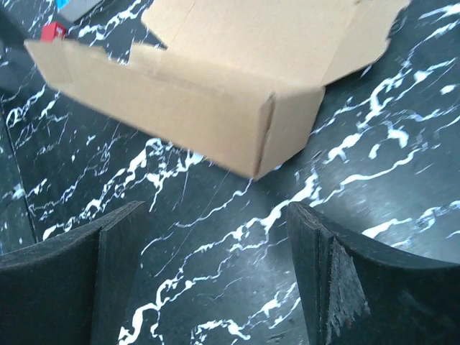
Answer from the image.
<question>Which edge of the photo, right or left, is the red block at 53,30 farther from?
a) left
b) right</question>
<answer>b</answer>
<question>Gripper yanks the red block at 53,30 sideways, camera view: which way does it go, right or left?
a) right
b) left</question>
<answer>a</answer>
